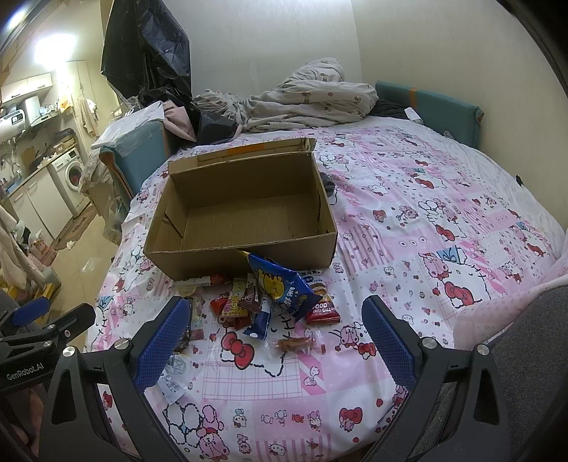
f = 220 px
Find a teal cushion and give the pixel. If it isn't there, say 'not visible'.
(x=426, y=107)
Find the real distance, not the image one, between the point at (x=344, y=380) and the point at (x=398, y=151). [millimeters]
728
